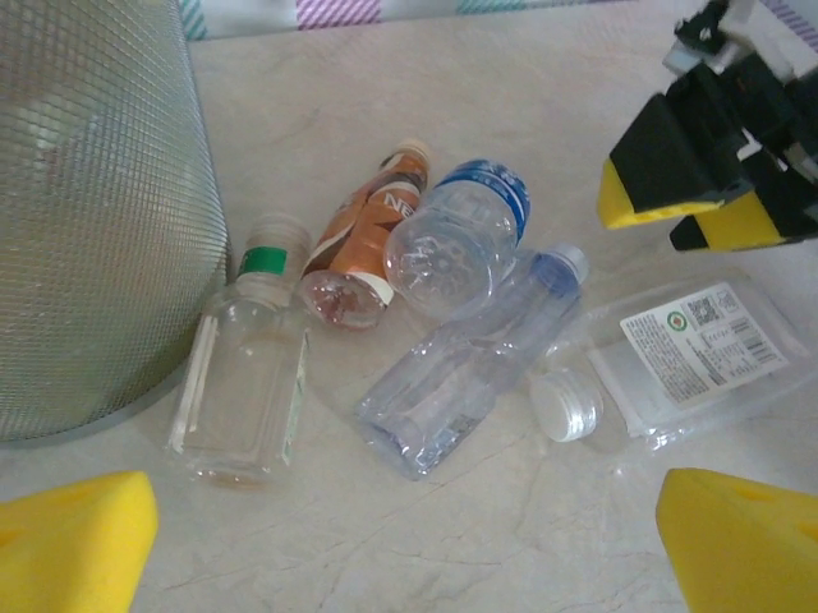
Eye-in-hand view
Operator: If someone looked at this image through the back of the sheet, on which side of the flattened bottle at (690, 345) would they see the orange-labelled bottle at (371, 230), left or right?
Robot: right
Operator: To line the flattened bottle at (690, 345) up horizontally with the blue-labelled bottle at (462, 235) in the image, which way should it not slide, right or left?
Robot: right
